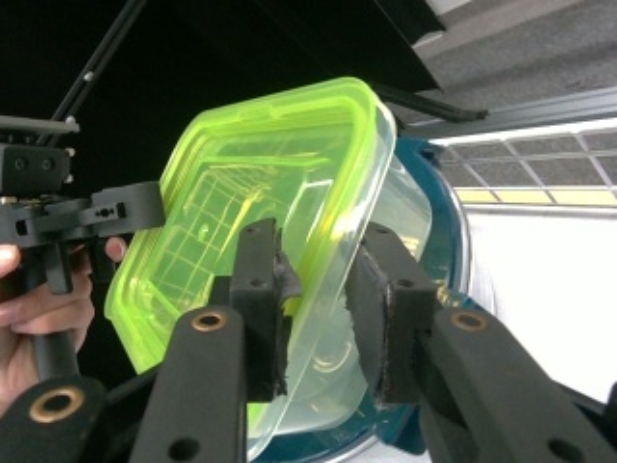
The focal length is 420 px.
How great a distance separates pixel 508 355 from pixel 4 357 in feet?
0.975

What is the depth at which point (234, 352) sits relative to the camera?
64mm

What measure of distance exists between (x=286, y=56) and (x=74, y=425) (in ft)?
4.487

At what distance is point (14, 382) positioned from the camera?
257mm

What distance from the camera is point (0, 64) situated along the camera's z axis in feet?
3.157

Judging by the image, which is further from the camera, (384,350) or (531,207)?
(531,207)

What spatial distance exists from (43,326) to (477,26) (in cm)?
196.7

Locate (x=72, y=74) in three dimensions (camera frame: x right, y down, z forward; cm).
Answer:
(-62.2, -41.5, 105.6)

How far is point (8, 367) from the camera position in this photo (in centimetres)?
25.5

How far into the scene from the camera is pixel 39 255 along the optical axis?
24.0 centimetres

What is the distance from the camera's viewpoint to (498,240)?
0.431m

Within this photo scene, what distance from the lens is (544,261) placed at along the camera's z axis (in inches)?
15.38

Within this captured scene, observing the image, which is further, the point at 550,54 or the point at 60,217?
the point at 550,54

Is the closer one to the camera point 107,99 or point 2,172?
point 2,172

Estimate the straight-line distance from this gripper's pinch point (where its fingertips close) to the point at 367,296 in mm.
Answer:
27

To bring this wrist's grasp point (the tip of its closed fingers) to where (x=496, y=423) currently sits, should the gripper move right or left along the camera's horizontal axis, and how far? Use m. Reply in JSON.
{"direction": "right", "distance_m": 0.022}

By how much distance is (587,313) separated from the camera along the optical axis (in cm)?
34.7

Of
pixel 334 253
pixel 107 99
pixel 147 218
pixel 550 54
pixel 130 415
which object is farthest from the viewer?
pixel 550 54

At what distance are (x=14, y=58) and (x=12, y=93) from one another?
0.084 metres

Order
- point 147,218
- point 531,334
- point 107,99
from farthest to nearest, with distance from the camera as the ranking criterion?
point 107,99 > point 531,334 > point 147,218

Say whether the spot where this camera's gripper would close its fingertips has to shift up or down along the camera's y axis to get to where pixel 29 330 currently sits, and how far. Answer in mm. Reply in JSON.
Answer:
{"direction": "down", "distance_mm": 54}

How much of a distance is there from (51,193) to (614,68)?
4.886ft

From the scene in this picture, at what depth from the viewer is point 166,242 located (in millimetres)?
249

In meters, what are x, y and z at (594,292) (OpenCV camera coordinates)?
(0.228, 0.049, 0.350)

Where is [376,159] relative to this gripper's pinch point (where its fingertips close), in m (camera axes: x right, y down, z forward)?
(0.018, -0.026, 0.002)

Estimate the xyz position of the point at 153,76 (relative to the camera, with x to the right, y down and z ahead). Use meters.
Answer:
(-0.445, -0.445, 1.167)

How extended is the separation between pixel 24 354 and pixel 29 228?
105mm
